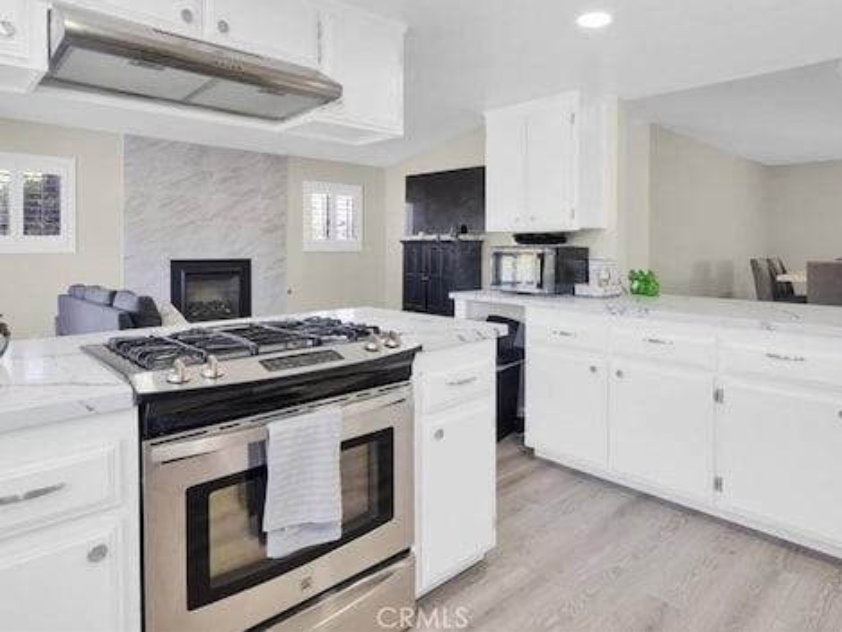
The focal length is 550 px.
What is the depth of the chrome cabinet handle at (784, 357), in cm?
225.8
